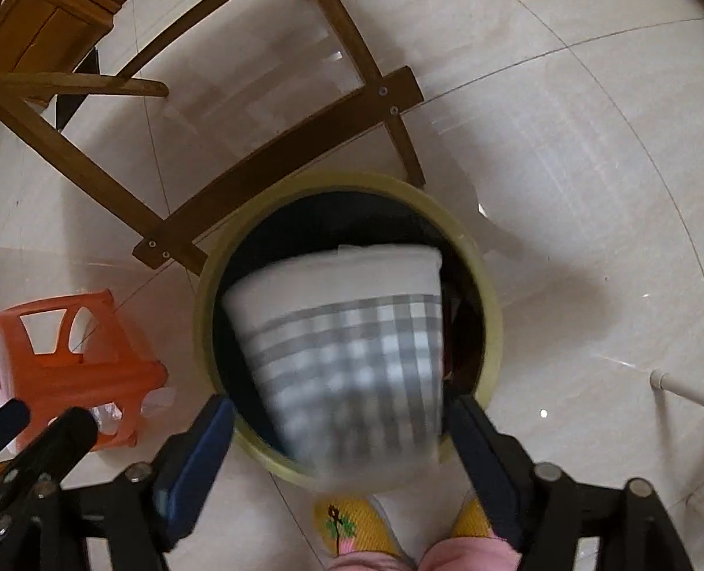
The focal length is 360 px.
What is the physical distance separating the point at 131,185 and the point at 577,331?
86.2 cm

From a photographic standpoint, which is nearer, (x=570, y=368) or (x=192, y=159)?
(x=570, y=368)

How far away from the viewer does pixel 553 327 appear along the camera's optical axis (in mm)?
408

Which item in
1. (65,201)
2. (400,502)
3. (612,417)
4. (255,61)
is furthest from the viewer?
(65,201)

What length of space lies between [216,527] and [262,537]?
10.8 centimetres

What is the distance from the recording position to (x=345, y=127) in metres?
0.353

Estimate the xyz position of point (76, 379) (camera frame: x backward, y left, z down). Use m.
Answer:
(-0.415, 0.430, 0.140)

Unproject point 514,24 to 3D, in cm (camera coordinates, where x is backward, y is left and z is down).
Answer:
(-43.4, -27.9, -45.0)

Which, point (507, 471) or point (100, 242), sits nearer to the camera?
point (507, 471)

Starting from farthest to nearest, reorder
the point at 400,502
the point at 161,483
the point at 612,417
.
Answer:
1. the point at 400,502
2. the point at 612,417
3. the point at 161,483

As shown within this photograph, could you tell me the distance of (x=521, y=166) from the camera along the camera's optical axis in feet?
1.411

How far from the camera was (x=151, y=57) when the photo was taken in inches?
18.81

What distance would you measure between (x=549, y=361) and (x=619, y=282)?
5.96 inches

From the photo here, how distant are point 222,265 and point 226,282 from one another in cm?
1.7

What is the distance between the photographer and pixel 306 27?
54.3 cm

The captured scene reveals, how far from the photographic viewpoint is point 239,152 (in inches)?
22.18

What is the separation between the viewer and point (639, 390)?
36.1 cm

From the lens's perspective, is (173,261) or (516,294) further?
(173,261)

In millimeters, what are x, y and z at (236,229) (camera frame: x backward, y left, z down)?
(-263, 89, -44)

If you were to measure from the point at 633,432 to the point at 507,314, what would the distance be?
277 mm

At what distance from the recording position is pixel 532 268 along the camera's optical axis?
16.58 inches

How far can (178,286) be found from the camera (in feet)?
1.908

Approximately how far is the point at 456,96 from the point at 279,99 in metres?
0.297
